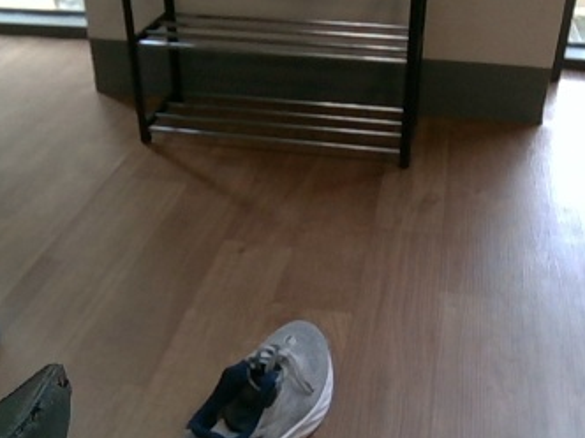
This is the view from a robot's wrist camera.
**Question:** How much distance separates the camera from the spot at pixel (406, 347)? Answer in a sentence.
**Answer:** The distance between the lens and the spot at pixel (406, 347) is 83.7 cm.

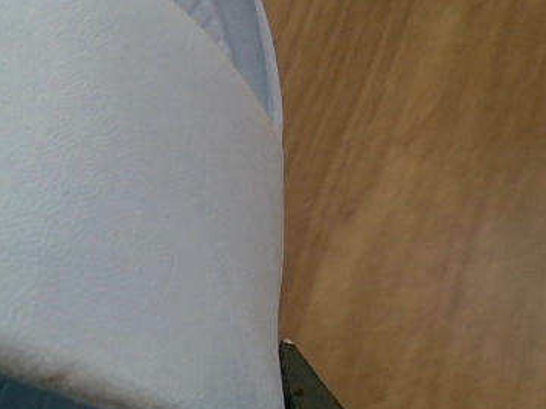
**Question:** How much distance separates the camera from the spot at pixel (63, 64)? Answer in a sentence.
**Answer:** The distance between the lens and the spot at pixel (63, 64) is 6.9 cm.

